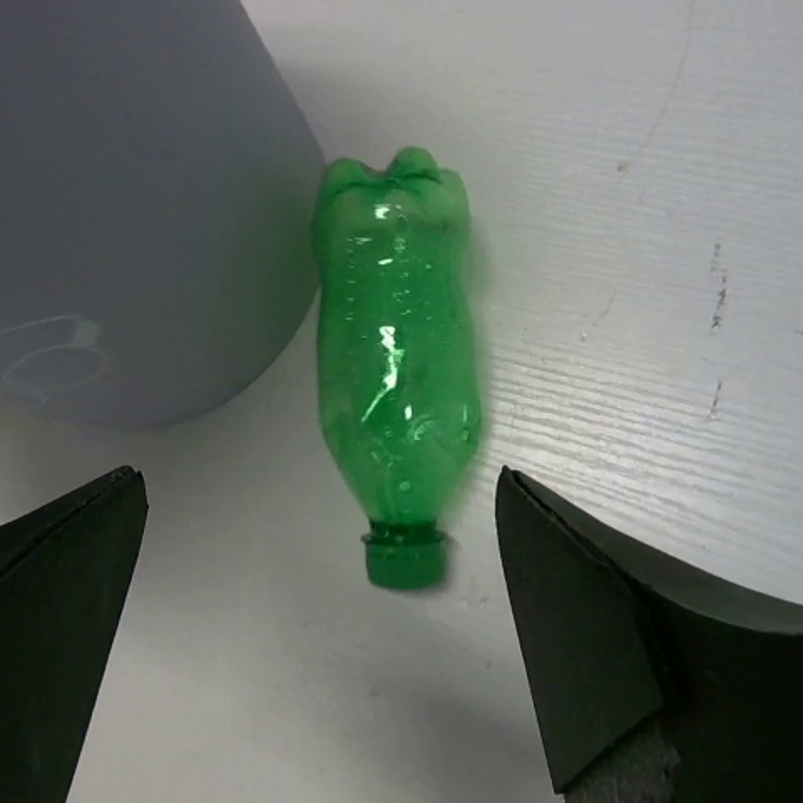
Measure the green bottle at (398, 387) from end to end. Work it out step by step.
Real size ≈ 15.2 cm
Edges: (386, 171), (410, 588)
Apparent size = √((410 − 386)² + (588 − 171)²) = 418 px
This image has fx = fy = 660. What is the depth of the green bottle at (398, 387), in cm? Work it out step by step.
Distance = focal length × real size / apparent size = 660 × 15.2 / 418 = 24.0 cm
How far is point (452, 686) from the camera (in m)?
0.248
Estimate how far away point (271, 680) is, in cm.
27.3
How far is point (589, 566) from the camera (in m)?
0.093
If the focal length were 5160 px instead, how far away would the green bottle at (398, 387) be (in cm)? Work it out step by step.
Distance = focal length × real size / apparent size = 5160 × 15.2 / 418 = 187.6 cm
